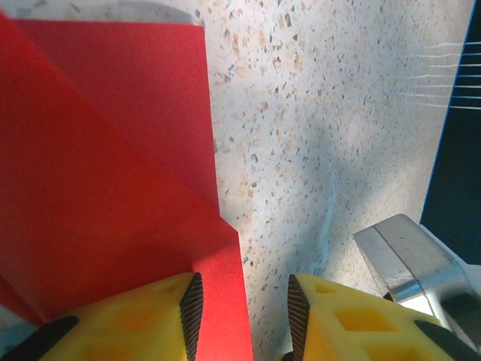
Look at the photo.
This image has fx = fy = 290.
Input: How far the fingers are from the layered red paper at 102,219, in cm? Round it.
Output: roughly 5 centimeters
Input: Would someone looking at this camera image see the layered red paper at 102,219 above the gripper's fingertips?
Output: yes
